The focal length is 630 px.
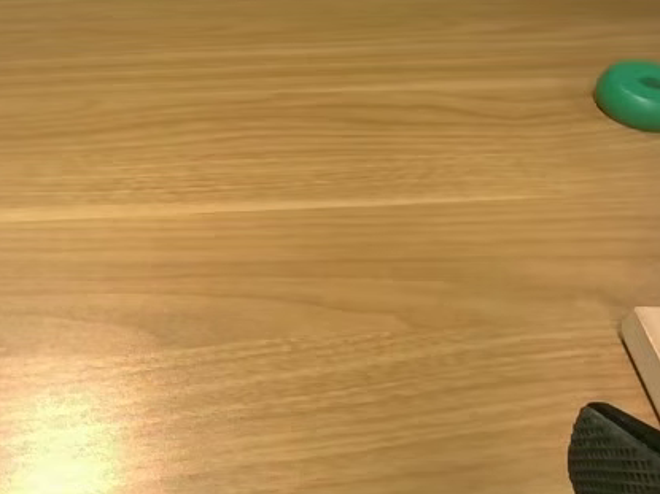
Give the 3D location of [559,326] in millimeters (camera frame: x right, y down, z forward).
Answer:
(97, 34, 277)

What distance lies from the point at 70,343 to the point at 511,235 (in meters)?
0.21

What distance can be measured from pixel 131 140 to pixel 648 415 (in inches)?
10.91

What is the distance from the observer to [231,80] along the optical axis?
392 millimetres

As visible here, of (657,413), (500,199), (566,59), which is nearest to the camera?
(657,413)

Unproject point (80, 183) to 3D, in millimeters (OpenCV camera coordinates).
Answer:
(-129, -33, 309)

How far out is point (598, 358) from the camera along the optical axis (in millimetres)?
267

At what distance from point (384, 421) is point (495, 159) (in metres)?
0.18

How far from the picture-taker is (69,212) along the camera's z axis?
0.29 metres

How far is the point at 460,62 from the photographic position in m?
0.43

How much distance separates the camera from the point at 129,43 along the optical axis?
0.41 m

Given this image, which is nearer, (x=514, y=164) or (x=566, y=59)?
(x=514, y=164)

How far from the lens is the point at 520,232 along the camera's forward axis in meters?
0.32

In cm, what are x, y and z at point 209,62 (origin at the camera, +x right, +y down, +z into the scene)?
(-8.0, -12.3, 40.4)

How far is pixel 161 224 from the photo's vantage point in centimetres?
29.5

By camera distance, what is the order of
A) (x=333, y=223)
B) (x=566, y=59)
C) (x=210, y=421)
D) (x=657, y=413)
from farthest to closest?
1. (x=566, y=59)
2. (x=333, y=223)
3. (x=657, y=413)
4. (x=210, y=421)

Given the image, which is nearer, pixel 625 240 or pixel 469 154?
pixel 625 240

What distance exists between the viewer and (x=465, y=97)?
40.2 cm

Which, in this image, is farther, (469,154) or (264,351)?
(469,154)

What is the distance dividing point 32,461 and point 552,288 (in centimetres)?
22.6

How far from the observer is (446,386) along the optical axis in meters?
0.25

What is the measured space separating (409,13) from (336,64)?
103mm

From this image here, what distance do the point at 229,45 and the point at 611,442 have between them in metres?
0.40
